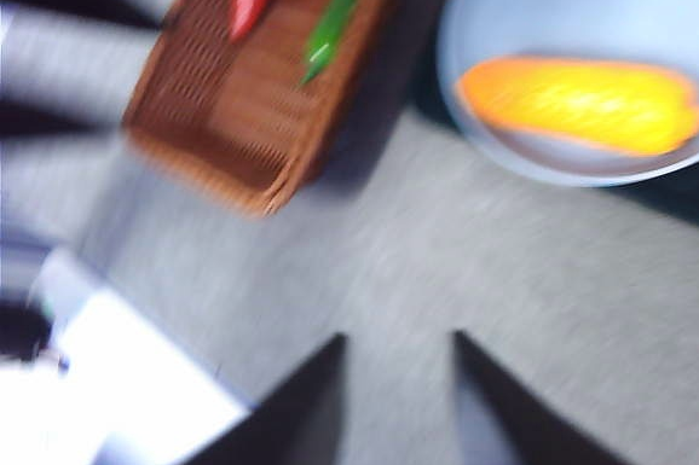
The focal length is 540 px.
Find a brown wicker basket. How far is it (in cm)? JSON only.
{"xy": [221, 112], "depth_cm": 47.4}
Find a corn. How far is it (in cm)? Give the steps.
Pixel: (624, 106)
Edge pixels: (575, 139), (590, 61)
Size in pixels = sqrt((590 - 575)^2 + (139 - 61)^2) = 79 px
Real size: about 4.3 cm
Depth = focal length * real size / size in pixels = 540 * 4.3 / 79 = 29.4 cm
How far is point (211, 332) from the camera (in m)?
0.445
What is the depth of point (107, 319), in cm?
50.6
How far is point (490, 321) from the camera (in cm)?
33.9
